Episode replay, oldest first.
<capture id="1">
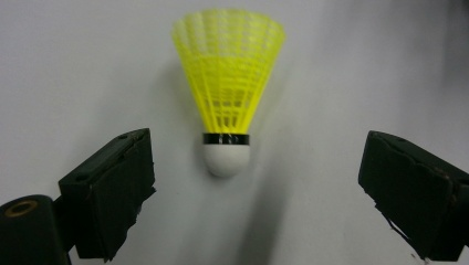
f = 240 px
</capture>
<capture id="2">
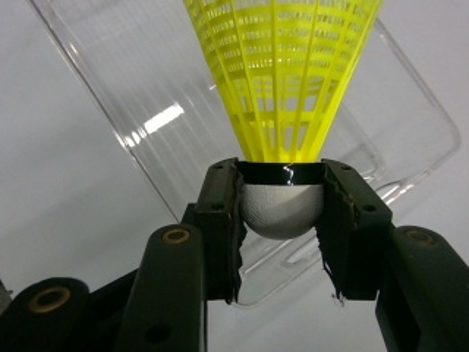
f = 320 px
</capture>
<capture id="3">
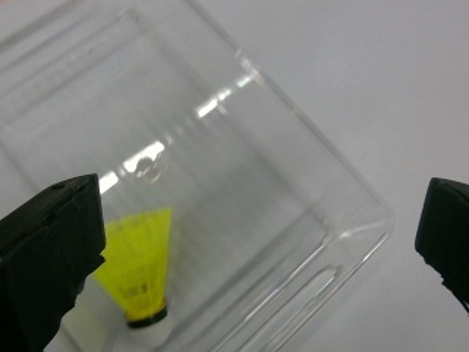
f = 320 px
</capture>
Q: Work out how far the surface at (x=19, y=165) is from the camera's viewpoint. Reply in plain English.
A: It's about 23.2 centimeters away.
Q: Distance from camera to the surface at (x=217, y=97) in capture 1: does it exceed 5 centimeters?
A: yes
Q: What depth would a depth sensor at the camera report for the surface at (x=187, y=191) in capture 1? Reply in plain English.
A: 14.0 centimeters, roughly.
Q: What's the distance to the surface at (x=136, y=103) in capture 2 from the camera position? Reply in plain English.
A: The depth is 23.7 centimeters.
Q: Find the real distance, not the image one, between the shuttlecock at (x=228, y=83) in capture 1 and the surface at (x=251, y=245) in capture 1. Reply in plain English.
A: ~9.0 centimeters
